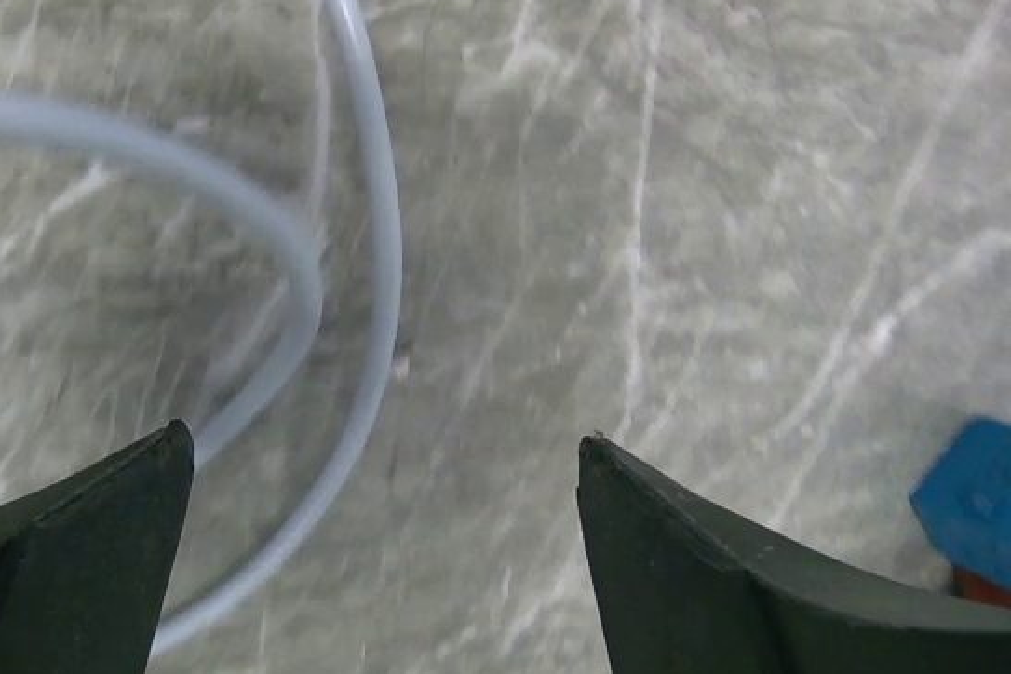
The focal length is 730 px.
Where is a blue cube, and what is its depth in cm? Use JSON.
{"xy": [963, 496], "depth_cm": 35.2}
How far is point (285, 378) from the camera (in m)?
0.20
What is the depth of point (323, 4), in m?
0.18
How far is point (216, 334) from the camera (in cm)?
19.2
